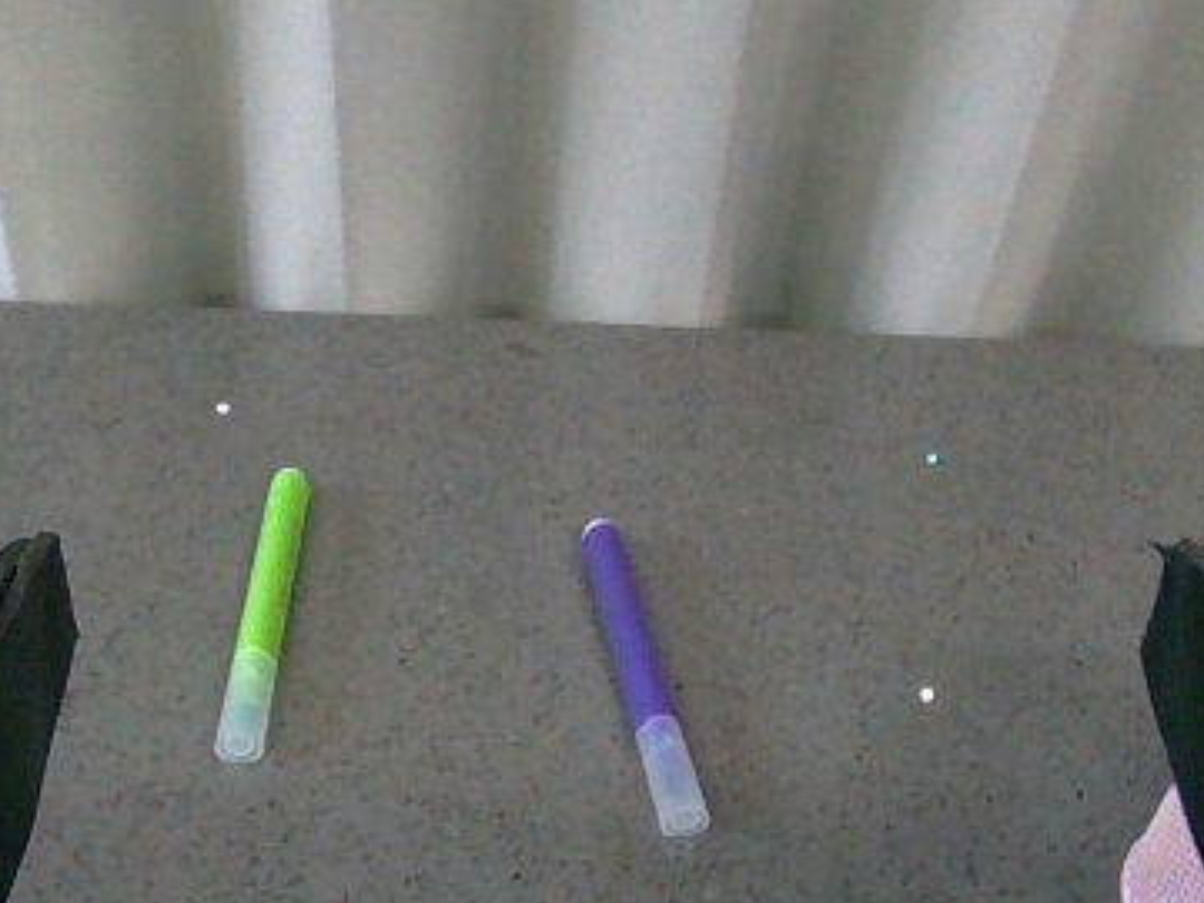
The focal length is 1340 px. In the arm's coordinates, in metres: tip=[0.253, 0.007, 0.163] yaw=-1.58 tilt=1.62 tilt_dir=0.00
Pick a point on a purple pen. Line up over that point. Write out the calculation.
Purple pen: at (650, 710)
Where the gripper would land: below the picture
Error right in the picture ~ 0.057 m
Error up in the picture ~ 0.256 m
Picture right, in the arm's axes = (cos(yaw), sin(yaw)) = (cos(-1.58), sin(-1.58)) = (-0.009, -1.000)
Picture up, in the arm's axes = (-sin(yaw), cos(yaw)) = (1.000, -0.009)
Move = error right * picture right + error up * picture up = 0.057 * (-0.009, -1.000) + 0.256 * (1.000, -0.009) = (0.255, -0.059) m
New position = tip + move = (0.253, 0.007) + (0.255, -0.059) = (0.508, -0.052) m
Length of the move = sqrt(0.255**2 + (-0.059)**2) = 0.262 m
Lined up before moving (within 0.02 m)? 0.262 >= 0.02, so no
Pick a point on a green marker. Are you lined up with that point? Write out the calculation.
Green marker: at (242, 744)
Where the gripper would land: below the picture
Error right in the picture ~ -0.077 m
Error up in the picture ~ 0.238 m
Picture right, in the arm's axes = (cos(yaw), sin(yaw)) = (cos(-1.58), sin(-1.58)) = (-0.009, -1.000)
Picture up, in the arm's axes = (-sin(yaw), cos(yaw)) = (1.000, -0.009)
Move = error right * picture right + error up * picture up = -0.077 * (-0.009, -1.000) + 0.238 * (1.000, -0.009) = (0.239, 0.075) m
New position = tip + move = (0.253, 0.007) + (0.239, 0.075) = (0.492, 0.082) m
Length of the move = sqrt(0.239**2 + 0.075**2) = 0.250 m
Lined up (within 0.02 m)? 0.250 >= 0.02, so no
